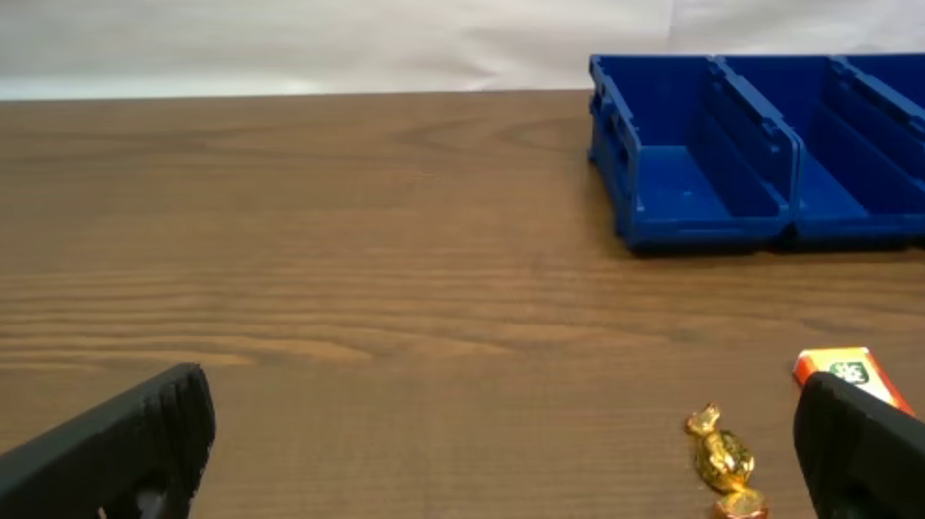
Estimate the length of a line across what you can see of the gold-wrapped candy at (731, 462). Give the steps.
Actual size ≈ 2.4 cm
Opposite edges: (701, 474), (752, 455)
Size in pixels = sqrt((752 - 701)^2 + (474 - 455)^2) = 54 px
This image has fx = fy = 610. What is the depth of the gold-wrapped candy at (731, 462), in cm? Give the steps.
Depth = focal length * actual size / size in pixels = 610 * 2.4 / 54 = 27.1 cm
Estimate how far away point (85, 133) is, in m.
0.53
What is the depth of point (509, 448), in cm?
27.4
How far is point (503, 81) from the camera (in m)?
0.60
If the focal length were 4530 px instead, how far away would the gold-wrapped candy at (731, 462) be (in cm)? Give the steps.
Depth = focal length * actual size / size in pixels = 4530 * 2.4 / 54 = 201.3 cm
